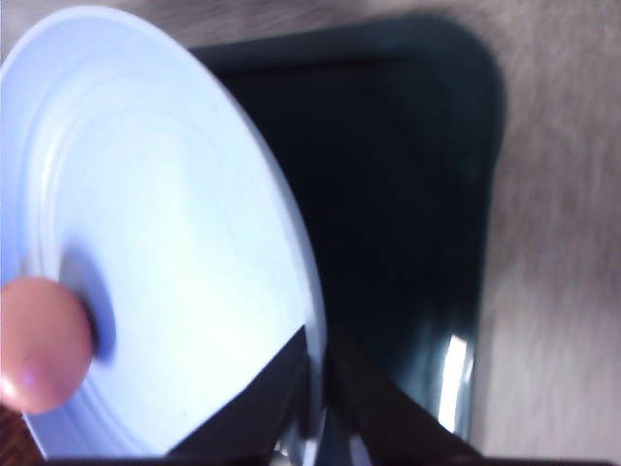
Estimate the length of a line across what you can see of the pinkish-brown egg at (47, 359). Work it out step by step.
Actual span ≈ 5.6 cm
Edges: (47, 280), (47, 411)
Span in the image = 411 - 280 = 131 px
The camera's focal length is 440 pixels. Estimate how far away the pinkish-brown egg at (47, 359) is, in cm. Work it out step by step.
Distance = focal length × actual span / span in the image = 440 × 5.6 / 131 = 18.8 cm
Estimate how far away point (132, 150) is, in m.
0.163
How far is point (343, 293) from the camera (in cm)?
14.3
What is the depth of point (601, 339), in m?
0.109
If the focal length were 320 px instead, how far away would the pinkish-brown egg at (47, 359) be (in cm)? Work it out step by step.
Distance = focal length × actual span / span in the image = 320 × 5.6 / 131 = 13.7 cm
